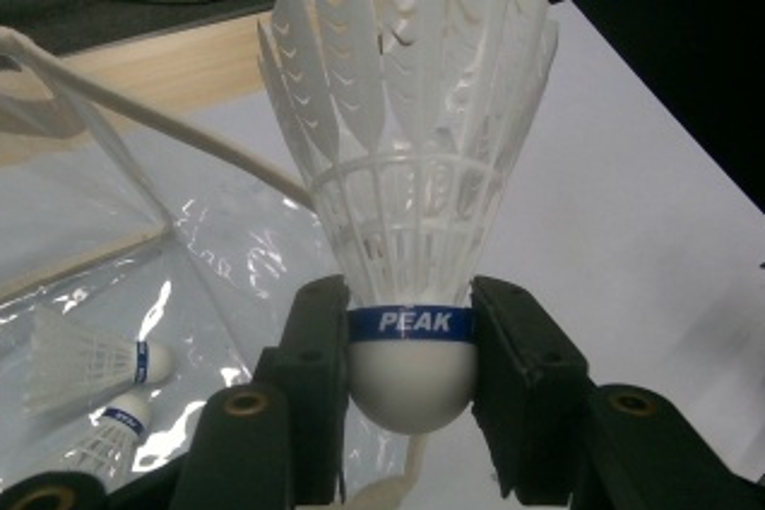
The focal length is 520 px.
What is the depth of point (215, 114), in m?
0.424
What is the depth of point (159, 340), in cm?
34.2
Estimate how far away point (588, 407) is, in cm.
6.9
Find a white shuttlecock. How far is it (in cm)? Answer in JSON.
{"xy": [82, 362], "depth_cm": 29.4}
